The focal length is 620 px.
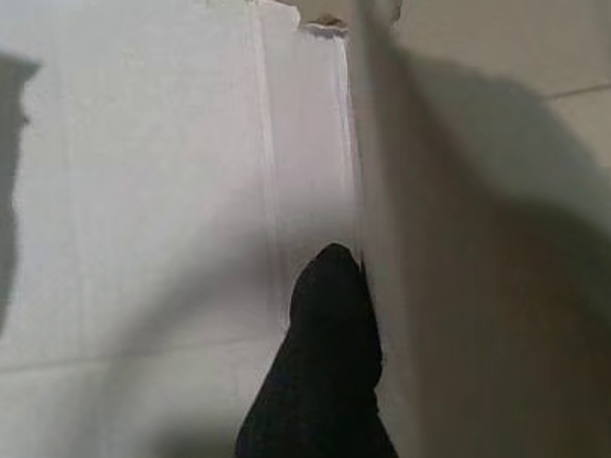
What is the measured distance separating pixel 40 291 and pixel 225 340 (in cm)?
3.8

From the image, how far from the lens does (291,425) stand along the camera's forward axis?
6.1cm

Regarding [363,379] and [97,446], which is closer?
[363,379]

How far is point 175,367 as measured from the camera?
0.121 m

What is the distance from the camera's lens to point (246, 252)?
4.90 inches

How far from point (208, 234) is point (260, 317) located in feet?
0.065

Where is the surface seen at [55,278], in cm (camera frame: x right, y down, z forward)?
(-5.0, 1.0, 12.2)

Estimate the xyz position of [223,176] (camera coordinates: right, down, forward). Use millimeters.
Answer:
(-17, -11, 128)

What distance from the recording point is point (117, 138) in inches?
5.05

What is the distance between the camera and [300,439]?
0.196ft

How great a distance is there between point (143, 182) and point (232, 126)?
0.072ft

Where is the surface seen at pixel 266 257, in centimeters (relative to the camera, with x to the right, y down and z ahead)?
(-0.8, 0.6, 12.4)

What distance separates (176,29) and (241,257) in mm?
53

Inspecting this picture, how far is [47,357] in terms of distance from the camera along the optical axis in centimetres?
12.0

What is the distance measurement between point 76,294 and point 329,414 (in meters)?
0.077

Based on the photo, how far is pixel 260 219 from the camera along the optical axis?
0.126 meters

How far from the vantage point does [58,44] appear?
132mm

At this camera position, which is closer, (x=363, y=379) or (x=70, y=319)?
(x=363, y=379)

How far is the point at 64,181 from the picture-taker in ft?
0.412
